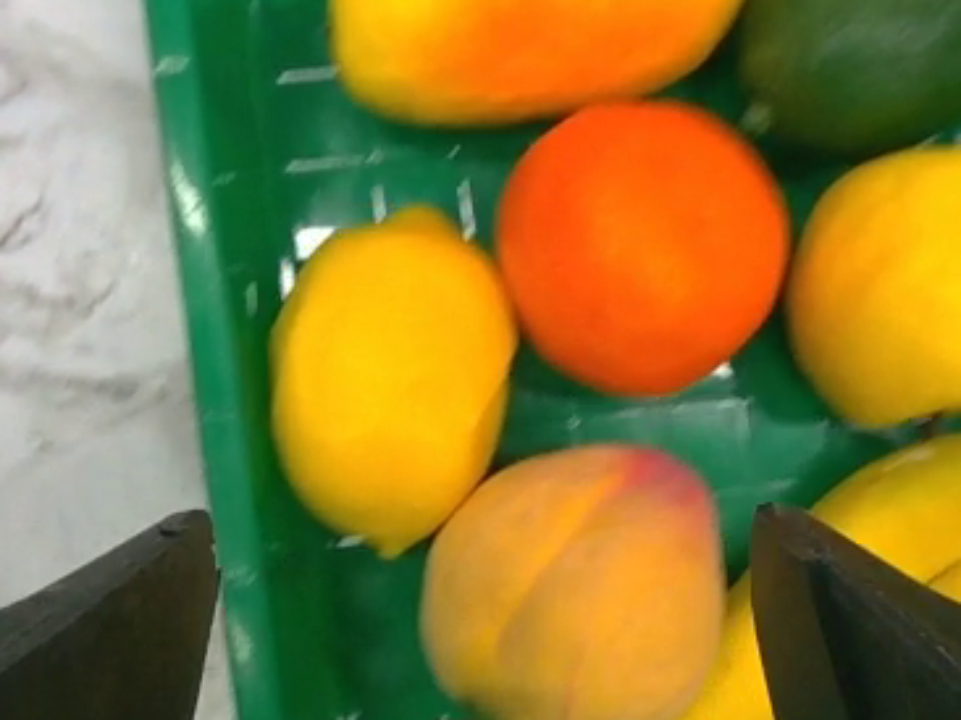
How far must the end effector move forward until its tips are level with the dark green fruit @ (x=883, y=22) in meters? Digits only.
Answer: 0.156
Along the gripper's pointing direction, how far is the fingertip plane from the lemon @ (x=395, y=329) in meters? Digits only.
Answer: 0.092
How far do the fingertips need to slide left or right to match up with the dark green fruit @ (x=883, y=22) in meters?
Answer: right: 0.095
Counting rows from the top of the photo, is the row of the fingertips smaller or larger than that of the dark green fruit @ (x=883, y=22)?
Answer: larger
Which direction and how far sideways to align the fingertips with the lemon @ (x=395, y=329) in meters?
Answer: left: 0.026
